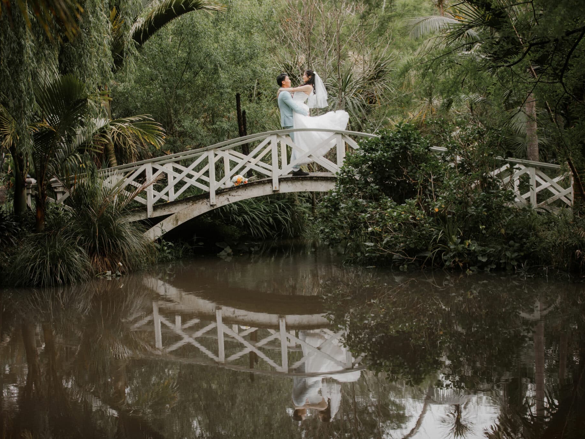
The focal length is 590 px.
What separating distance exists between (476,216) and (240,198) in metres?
4.88

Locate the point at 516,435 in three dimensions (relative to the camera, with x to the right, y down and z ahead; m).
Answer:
(1.26, 1.22, 3.36)

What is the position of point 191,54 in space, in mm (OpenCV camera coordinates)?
(-2470, -4051, 14516)

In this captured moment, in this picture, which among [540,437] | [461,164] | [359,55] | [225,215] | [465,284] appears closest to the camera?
[540,437]

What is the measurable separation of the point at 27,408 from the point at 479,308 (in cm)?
465

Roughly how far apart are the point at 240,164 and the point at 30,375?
7542mm

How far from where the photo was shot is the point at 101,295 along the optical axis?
8.38 metres

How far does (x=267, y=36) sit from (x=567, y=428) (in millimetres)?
16489

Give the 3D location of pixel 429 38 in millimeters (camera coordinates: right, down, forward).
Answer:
(3604, -4782, 15739)

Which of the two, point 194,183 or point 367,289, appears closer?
point 367,289

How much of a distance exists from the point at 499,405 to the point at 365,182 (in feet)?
22.6

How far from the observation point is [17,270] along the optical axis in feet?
29.9

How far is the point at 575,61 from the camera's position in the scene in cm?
601

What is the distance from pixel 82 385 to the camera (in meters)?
4.52

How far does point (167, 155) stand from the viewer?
13609 millimetres

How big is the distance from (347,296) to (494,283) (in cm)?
201

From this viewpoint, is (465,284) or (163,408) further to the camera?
(465,284)

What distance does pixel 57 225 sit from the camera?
10.0m

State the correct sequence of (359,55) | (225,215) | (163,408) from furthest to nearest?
(359,55)
(225,215)
(163,408)

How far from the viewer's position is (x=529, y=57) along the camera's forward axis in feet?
24.5

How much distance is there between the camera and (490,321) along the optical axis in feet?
19.6

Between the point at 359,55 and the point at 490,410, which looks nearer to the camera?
the point at 490,410

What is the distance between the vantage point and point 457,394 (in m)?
4.02
